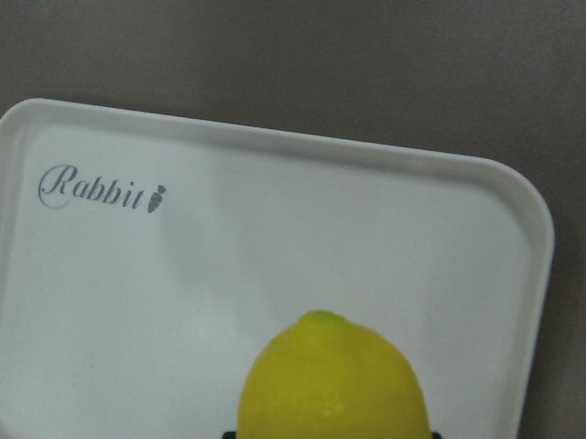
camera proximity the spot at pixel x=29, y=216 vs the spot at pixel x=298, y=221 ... the spot at pixel x=298, y=221
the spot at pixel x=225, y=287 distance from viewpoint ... 22.7 centimetres
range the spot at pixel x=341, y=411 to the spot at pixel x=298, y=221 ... 10.6 centimetres
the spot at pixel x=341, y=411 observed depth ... 12.7 centimetres
